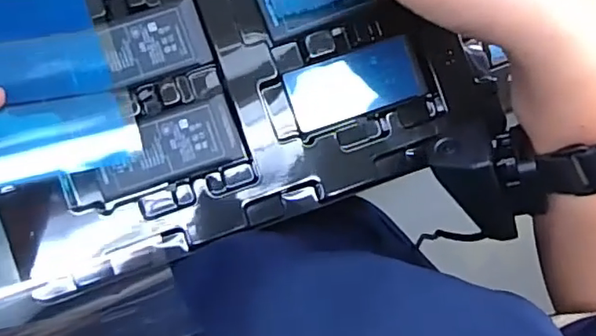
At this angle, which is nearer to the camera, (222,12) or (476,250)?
(222,12)

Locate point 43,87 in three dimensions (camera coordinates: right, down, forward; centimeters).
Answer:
(-13.1, -4.1, 29.4)

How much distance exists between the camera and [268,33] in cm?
31.7

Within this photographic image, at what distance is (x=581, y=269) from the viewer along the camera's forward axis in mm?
298

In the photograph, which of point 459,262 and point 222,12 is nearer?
point 222,12

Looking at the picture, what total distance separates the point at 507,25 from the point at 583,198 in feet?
0.31

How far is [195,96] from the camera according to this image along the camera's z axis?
310 mm

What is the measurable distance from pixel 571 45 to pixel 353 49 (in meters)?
0.12

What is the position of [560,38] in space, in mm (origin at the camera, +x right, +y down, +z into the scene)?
(108, -54, 237)

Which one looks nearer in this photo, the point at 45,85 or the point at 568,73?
the point at 568,73

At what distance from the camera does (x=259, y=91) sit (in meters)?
0.31

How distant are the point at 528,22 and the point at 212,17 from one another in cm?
16.2

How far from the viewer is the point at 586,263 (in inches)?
11.59

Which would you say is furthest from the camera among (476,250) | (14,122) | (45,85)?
(476,250)

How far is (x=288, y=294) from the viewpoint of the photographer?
0.21 meters

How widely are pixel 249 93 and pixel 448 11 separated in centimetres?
11.3

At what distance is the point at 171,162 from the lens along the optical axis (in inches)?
12.03

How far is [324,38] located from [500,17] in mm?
106

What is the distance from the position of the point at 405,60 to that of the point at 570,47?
10.3cm

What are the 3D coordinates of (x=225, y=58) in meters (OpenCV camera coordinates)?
(-0.039, -0.059, 0.309)

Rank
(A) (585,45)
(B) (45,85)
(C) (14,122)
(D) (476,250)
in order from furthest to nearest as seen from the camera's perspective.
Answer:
(D) (476,250), (B) (45,85), (C) (14,122), (A) (585,45)

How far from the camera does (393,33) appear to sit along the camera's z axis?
0.32 metres

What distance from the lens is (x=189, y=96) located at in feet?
1.02
